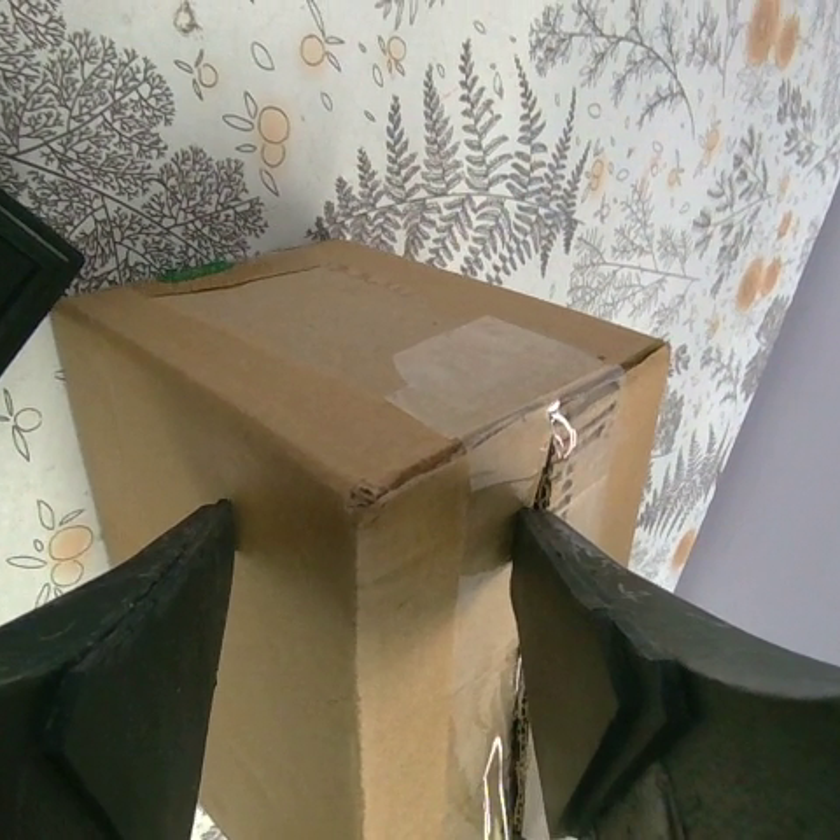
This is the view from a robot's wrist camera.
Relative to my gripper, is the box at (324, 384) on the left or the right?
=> left
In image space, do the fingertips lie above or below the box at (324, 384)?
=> below
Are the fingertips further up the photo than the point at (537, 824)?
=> yes
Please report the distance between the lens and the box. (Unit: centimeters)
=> 14.2 cm
